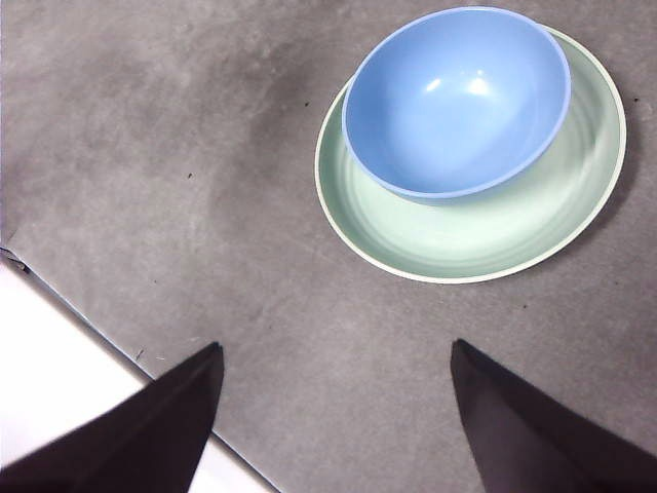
Forward gap along the tool axis between gripper tips and the blue bowl at x=459, y=98 in cm? Roughly is fine. Return JSON. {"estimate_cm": 27}
Would you say the blue bowl at x=459, y=98 is left or right of the gripper? Return JSON. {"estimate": "right"}
Whether the green plate at x=489, y=235 is to the gripper's right. Return JSON. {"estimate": true}
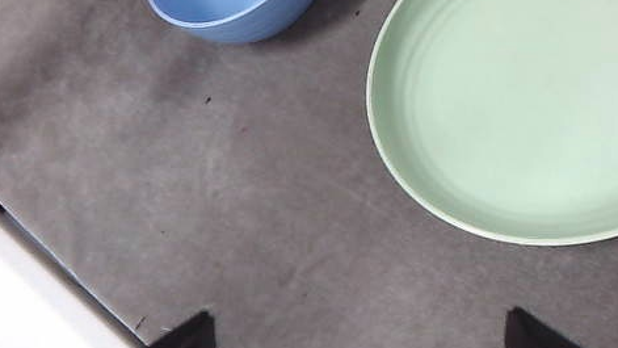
Forward gap along the tool axis between gripper tips and the green plate at x=568, y=76 in cm? Roughly is fine. Return JSON. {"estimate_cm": 22}
Would you say the green plate at x=568, y=76 is left or right of the gripper? Return JSON. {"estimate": "right"}
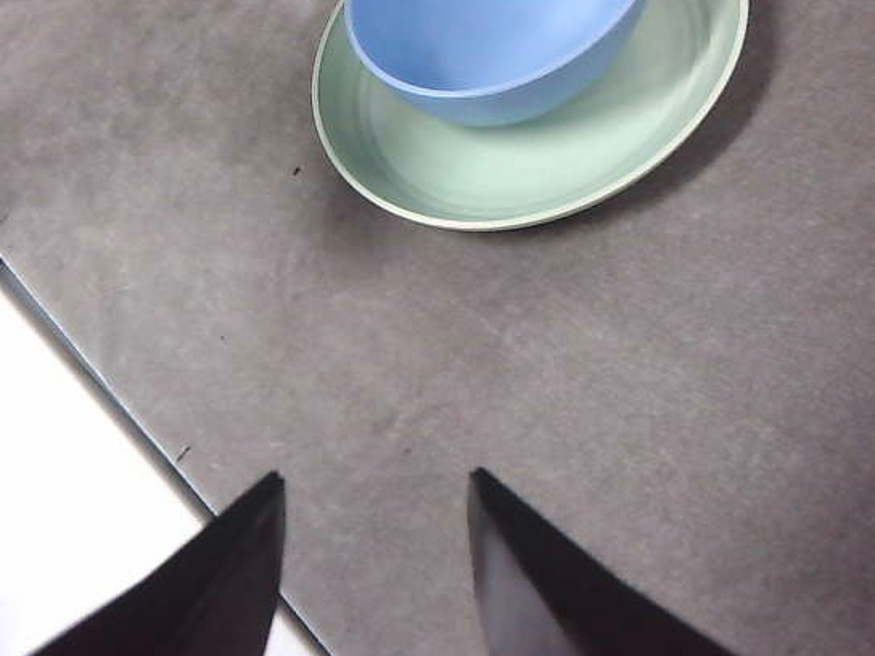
Forward gap along the tool axis between gripper tips and the green plate at x=433, y=171 in cm? Roughly is fine. Return JSON. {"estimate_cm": 25}
Would you say the blue bowl at x=486, y=29 is left or right of the gripper? Return JSON. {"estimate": "right"}
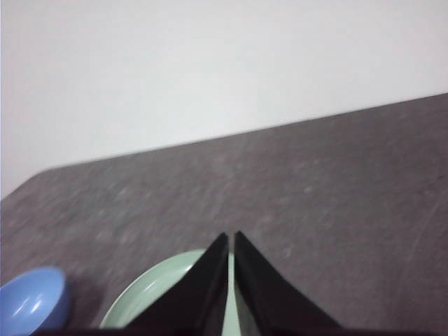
Forward gap along the tool axis between gripper tips and the green plate at x=148, y=287 in cm? Roughly is fine. Return JSON. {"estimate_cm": 23}
Would you say the green plate at x=148, y=287 is left or right of the gripper? Return JSON. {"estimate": "left"}
